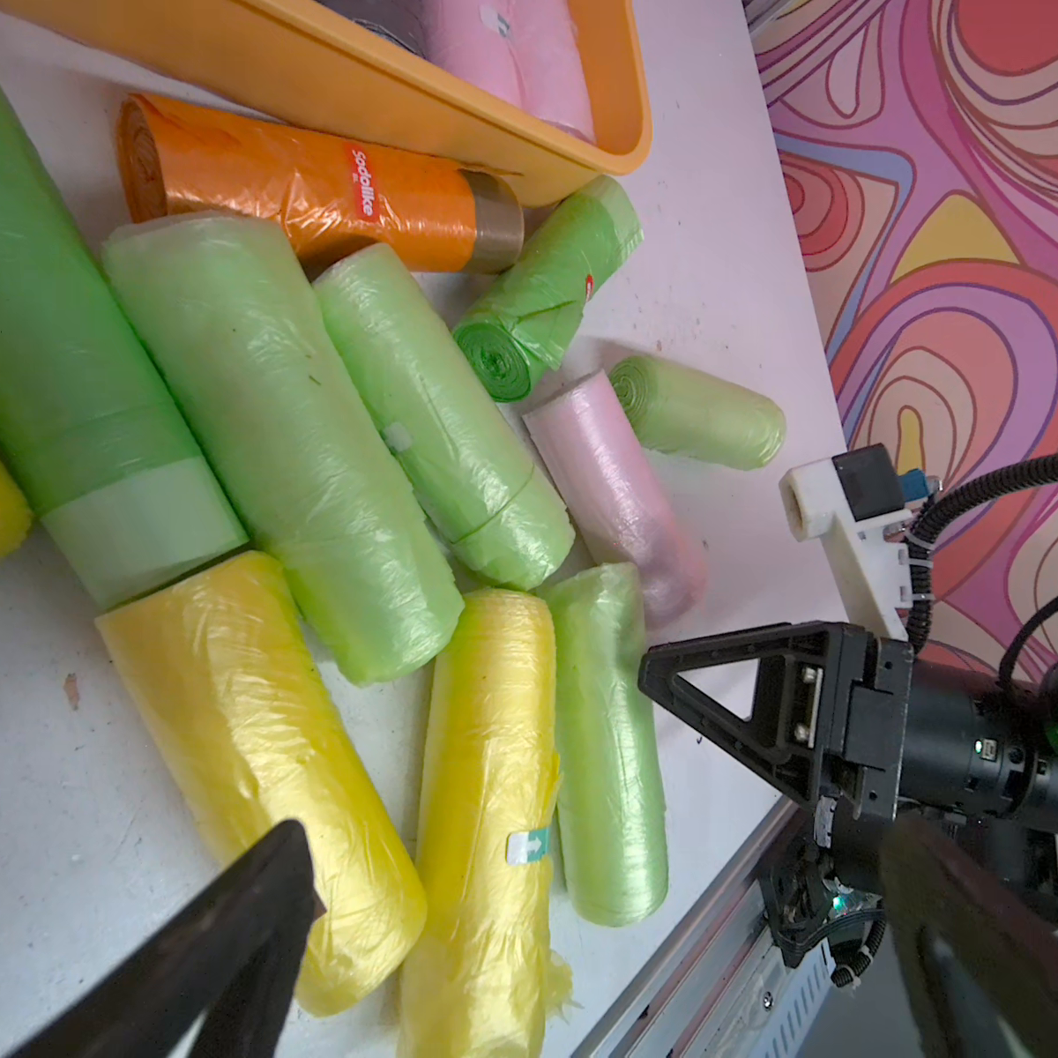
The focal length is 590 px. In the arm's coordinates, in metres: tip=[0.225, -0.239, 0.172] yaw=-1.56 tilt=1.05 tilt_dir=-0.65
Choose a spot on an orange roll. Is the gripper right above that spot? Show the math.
Orange roll: pixel (344, 192)
Spot straight below the gripper: (299, 789)
Gap right in the image ≈ -0.010 m (as if seen from straight overhead; perspective puts the point's pixel right of the landing spot)
Gap up in the image ≈ 0.190 m
Image right, in the arm's axes = (cos(yaw), sin(yaw)) = (cos(-1.56), sin(-1.56)) = (0.011, -1.000)
Image up, in the arm's axes = (-sin(yaw), cos(yaw)) = (1.000, 0.011)
Move = gap right × image right + gap up × image up = -0.010 × (0.011, -1.000) + 0.190 × (1.000, 0.011) = (0.190, 0.012) m
Target = tip + move = (0.225, -0.239) + (0.190, 0.012) = (0.415, -0.227) m
Distance to move = √(0.190² + 0.012²) = 0.190 m
Lined up (within 0.02 m)? 0.190 ≥ 0.02, so no
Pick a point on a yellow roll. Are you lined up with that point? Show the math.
Yellow roll: pixel (209, 648)
Spot straight below the gripper: (299, 789)
Gap right in the image ≈ -0.029 m
Gap up in the image ≈ 0.036 m
Image right, in the arm's axes = (cos(yaw), sin(yaw)) = (cos(-1.56), sin(-1.56)) = (0.011, -1.000)
Image up, in the arm's axes = (-sin(yaw), cos(yaw)) = (1.000, 0.011)
Move = gap right × image right + gap up × image up = -0.029 × (0.011, -1.000) + 0.036 × (1.000, 0.011) = (0.036, 0.029) m
Target = tip + move = (0.225, -0.239) + (0.036, 0.029) = (0.261, -0.210) m
Distance to move = √(0.036² + 0.029²) = 0.046 m
Lined up (within 0.02 m)? 0.046 ≥ 0.02, so no
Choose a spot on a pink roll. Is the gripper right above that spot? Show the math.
Pink roll: pixel (579, 428)
Spot straight below the gripper: (299, 789)
Gap right in the image ≈ 0.115 m
Gap up in the image ≈ 0.145 m
Image right, in the arm's axes = (cos(yaw), sin(yaw)) = (cos(-1.56), sin(-1.56)) = (0.011, -1.000)
Image up, in the arm's axes = (-sin(yaw), cos(yaw)) = (1.000, 0.011)
Move = gap right × image right + gap up × image up = 0.115 × (0.011, -1.000) + 0.145 × (1.000, 0.011) = (0.146, -0.113) m
Target = tip + move = (0.225, -0.239) + (0.146, -0.113) = (0.371, -0.352) m
Distance to move = √(0.146² + (-0.113)²) = 0.185 m
Lined up (within 0.02 m)? 0.185 ≥ 0.02, so no
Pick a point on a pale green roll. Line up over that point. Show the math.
Pale green roll: pixel (214, 292)
Spot straight below the gripper: (299, 789)
Gap right in the image ≈ -0.045 m
Gap up in the image ≈ 0.129 m
Image right, in the arm's axes = (cos(yaw), sin(yaw)) = (cos(-1.56), sin(-1.56)) = (0.011, -1.000)
Image up, in the arm's axes = (-sin(yaw), cos(yaw)) = (1.000, 0.011)
Move = gap right × image right + gap up × image up = -0.045 × (0.011, -1.000) + 0.129 × (1.000, 0.011) = (0.129, 0.046) m
Target = tip + move = (0.225, -0.239) + (0.129, 0.046) = (0.354, -0.193) m
Distance to move = √(0.129² + 0.046²) = 0.137 m
Lined up before the move (within 0.02 m)? 0.137 ≥ 0.02, so no
